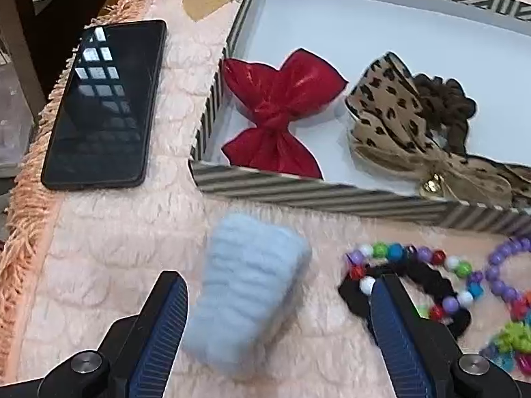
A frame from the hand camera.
Compared with the black phone, the red bow at (307, 83) sits to the right in the photo.
The black phone lies, in relation to the black beaded scrunchie at (409, 268), on the left side of it in the image.
For the leopard bow at (390, 133) to be centred across the width of the image, it must move to the left.
Relative to the black phone, the brown scrunchie at (447, 108) is on the right in the image.
In this shot, the vertical image direction of the black beaded scrunchie at (409, 268) with respect to the red bow at (307, 83) is down.
